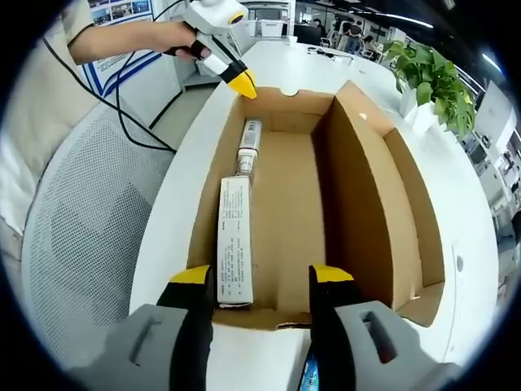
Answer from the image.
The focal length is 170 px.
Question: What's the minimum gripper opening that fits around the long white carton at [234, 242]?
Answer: 2.7 cm

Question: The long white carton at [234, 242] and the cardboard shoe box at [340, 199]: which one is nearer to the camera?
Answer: the long white carton

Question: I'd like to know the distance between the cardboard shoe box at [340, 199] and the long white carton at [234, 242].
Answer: 14.9 cm

